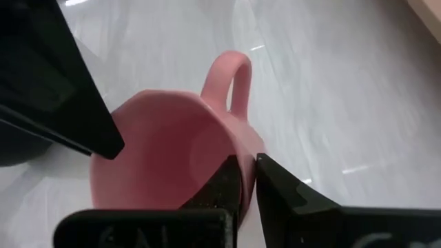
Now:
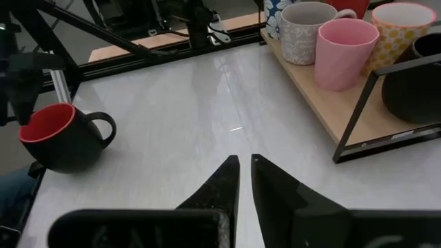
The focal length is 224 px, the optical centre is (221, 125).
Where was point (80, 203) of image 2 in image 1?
[66, 204]
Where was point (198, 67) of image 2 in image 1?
out of view
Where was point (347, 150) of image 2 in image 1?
out of view
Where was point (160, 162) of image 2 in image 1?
hidden
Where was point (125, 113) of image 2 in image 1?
[114, 60]
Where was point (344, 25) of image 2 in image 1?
out of view
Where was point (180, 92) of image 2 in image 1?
[190, 18]
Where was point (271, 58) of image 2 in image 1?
out of view
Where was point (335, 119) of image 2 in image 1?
out of view
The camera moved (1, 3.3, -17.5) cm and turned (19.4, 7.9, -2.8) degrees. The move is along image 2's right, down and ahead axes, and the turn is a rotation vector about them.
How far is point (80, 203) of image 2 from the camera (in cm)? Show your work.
In image 1: (66, 204)
Lens distortion: small
With the camera's turn undone = (66, 204) rotated by (-19.4, -7.9, 2.8) degrees = (-36, 313)
Disparity in x = -36 - 80 = -116 px
Pixels from centre = -36 - 221 = -257 px
Depth = (focal length * move right - pixels from centre * move ahead) / disparity = (224 * 1 - (-257) * (-17.5)) / (-116) = (224 - 4497.5) / (-116) = -4273.5 / (-116) = 36.8 cm
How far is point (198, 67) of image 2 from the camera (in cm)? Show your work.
In image 1: out of view, so can't triangulate
Depth: about 58.1 cm
